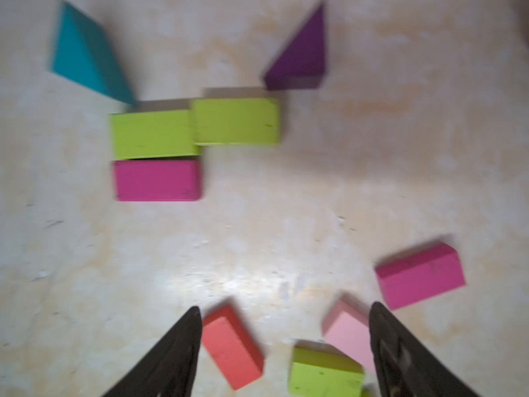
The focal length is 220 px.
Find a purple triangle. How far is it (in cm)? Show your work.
Position in the image: (300, 55)
Edges: (289, 41), (325, 69)
Size in pixels = √((325 − 289)² + (69 − 41)²) = 46 px
Physical size ≈ 2.8 cm
Distance = focal length × physical size ÷ size in pixels = 220 × 2.8 ÷ 46 = 13.4 cm
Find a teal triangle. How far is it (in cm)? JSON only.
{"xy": [87, 55], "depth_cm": 13.9}
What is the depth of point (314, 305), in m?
0.19
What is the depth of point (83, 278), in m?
0.19
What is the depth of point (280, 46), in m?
0.16
